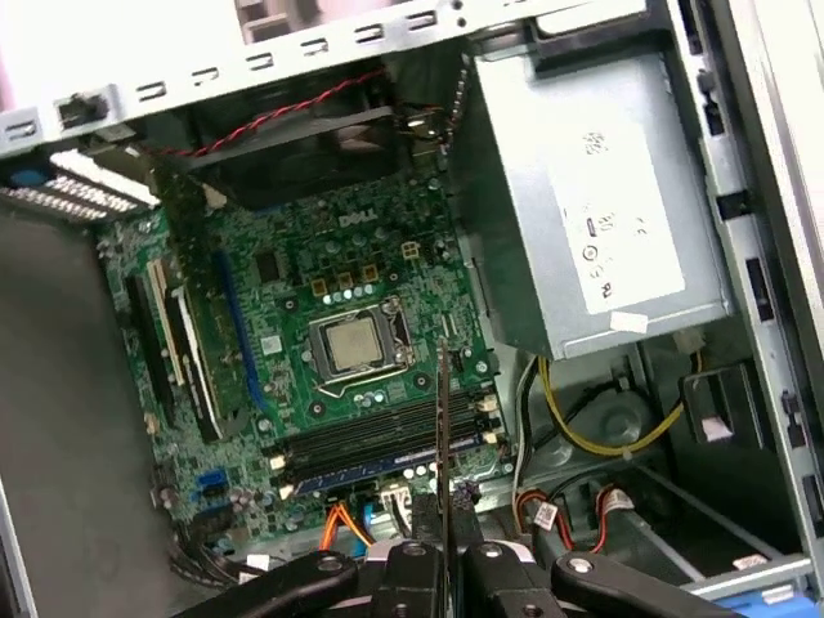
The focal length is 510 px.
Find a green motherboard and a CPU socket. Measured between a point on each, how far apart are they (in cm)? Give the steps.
Green motherboard: at (287, 327), depth ≈ 35.6 cm
CPU socket: at (358, 344), depth ≈ 35.1 cm
Gap in the image plane ≈ 5.1 cm
Depth gap = 35.6 − 35.1 = 0.5 cm
Distance = √(gap in the image plane² + depth gap²) = √(5.1² + 0.5²) = 5.1 cm
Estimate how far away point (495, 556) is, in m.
0.107
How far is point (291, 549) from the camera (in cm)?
35.6
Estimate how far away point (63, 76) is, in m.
0.366
